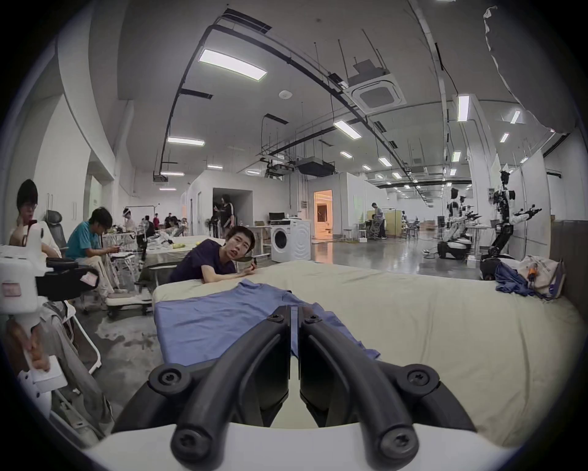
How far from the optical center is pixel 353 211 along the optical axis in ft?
24.033

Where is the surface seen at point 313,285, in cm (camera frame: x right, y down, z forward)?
(9.8, 25.3, 86.9)

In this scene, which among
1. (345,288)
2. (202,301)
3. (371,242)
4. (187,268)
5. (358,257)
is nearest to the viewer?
(202,301)

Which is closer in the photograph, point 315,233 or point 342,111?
point 342,111

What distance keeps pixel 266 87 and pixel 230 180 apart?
4.038 m

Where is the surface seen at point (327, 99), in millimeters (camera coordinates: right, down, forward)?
(1168, -4710, 4754)

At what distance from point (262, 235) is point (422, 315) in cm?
358.8

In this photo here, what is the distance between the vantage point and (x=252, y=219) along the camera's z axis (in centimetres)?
753.1

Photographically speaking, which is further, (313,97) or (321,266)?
(313,97)

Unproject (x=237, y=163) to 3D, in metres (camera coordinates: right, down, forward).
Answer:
(-2.817, -3.626, 7.976)

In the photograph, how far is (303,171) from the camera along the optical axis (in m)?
7.658

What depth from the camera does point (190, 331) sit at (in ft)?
1.331

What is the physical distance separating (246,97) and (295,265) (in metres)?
6.193

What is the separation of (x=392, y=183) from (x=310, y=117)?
4.921 meters

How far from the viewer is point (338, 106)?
4.618 meters

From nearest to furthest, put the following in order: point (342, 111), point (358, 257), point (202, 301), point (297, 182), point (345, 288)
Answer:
point (202, 301)
point (345, 288)
point (358, 257)
point (342, 111)
point (297, 182)

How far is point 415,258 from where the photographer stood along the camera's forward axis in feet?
11.419

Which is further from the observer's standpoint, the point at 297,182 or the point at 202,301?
the point at 297,182

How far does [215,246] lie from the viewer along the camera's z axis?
3.567 feet

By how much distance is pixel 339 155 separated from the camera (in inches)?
299.02

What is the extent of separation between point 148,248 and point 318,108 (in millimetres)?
6651

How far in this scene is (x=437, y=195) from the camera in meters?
6.218

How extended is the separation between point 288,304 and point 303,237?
108.04 inches
